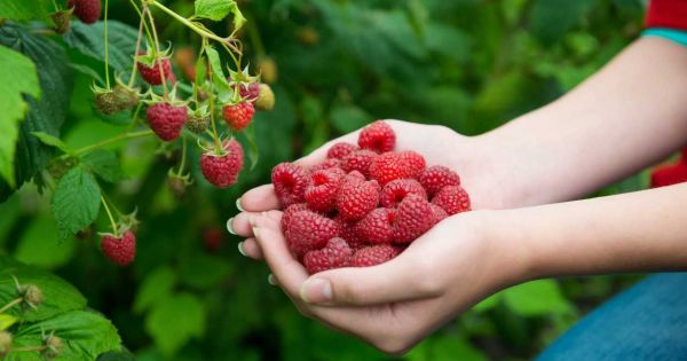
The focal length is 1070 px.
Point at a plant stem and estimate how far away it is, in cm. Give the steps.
Location: (158, 52)
Edge pixels: (149, 12), (167, 99)
Size in the image = sqrt((167 - 149)**2 + (99 - 12)**2) = 89 px
Physical size ~ 3.5 cm
Depth = focal length * physical size / size in the image = 1070 * 3.5 / 89 = 42.1 cm
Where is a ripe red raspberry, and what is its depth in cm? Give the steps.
Location: (373, 256)
Edge pixels: (348, 261), (401, 249)
Size in the image = sqrt((401 - 348)**2 + (261 - 249)**2) = 54 px
Physical size ~ 2.3 cm
Depth = focal length * physical size / size in the image = 1070 * 2.3 / 54 = 45.6 cm
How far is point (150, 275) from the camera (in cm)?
68.8
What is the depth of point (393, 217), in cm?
48.8
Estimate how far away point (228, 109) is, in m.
0.437
